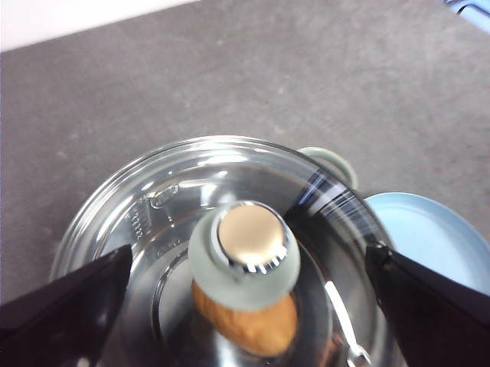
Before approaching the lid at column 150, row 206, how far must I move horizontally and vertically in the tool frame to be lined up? 8.2 cm left, then 4.5 cm down
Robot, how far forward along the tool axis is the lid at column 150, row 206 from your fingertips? 14.6 cm
